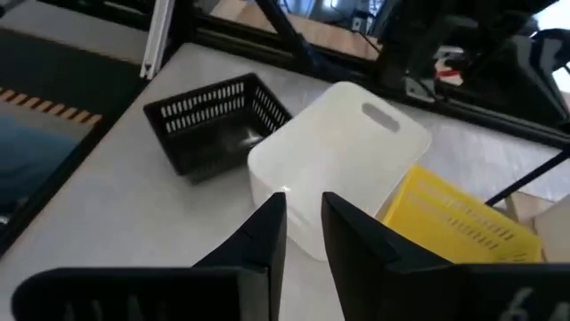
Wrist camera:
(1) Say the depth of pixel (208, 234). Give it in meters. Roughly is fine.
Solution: 0.32 meters
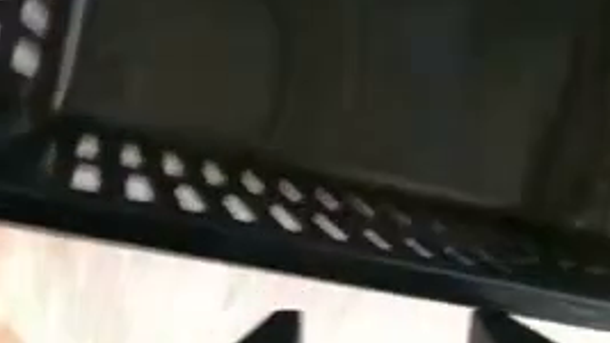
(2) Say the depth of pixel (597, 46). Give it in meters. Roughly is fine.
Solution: 0.18 meters
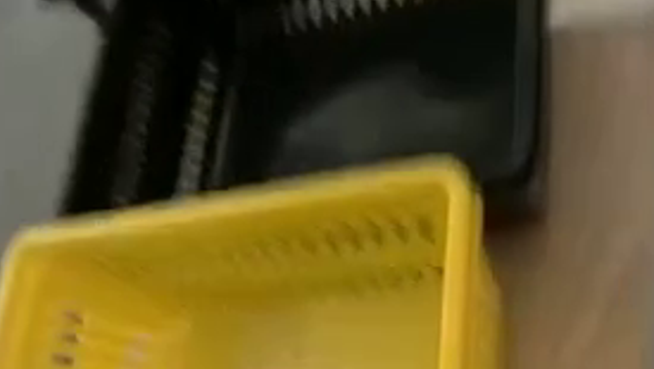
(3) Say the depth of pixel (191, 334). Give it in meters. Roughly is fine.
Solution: 0.29 meters
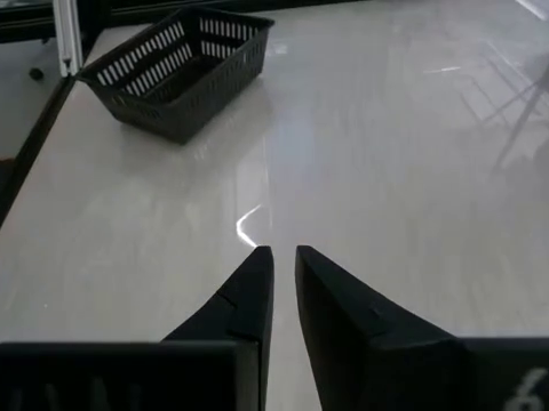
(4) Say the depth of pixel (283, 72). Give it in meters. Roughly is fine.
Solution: 0.39 meters
